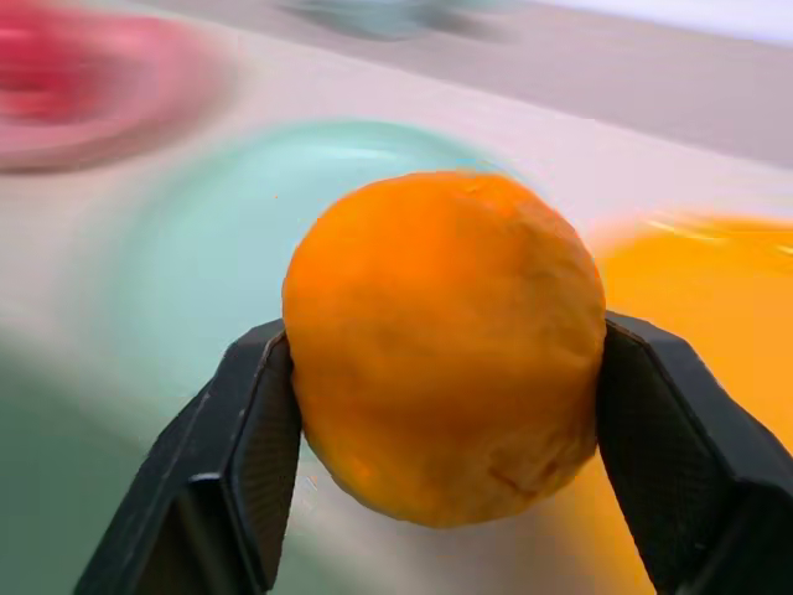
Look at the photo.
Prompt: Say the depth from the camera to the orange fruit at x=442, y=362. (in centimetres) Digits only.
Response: 7.1

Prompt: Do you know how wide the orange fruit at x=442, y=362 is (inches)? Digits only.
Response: 2.1

